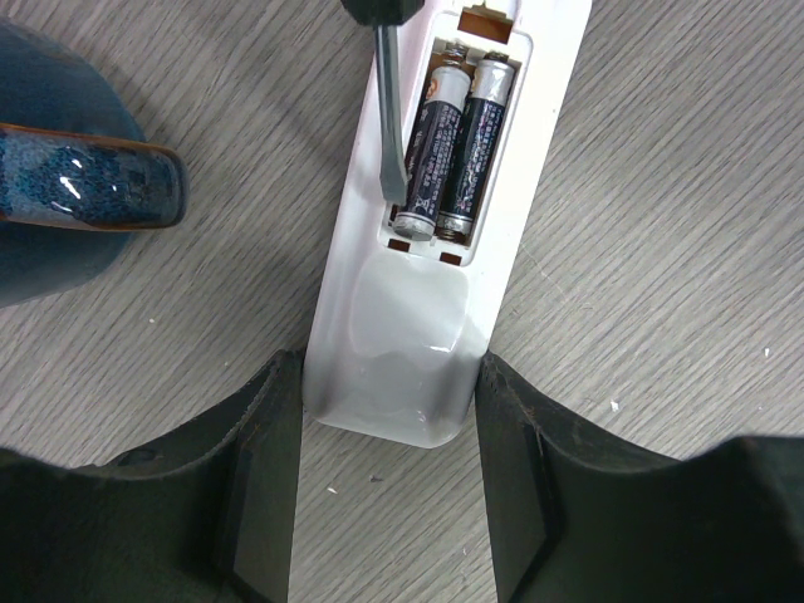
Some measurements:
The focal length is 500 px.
Horizontally, the blue mug is offset from the gripper to the left.
From the lens, the blue mug is about 74 mm away.
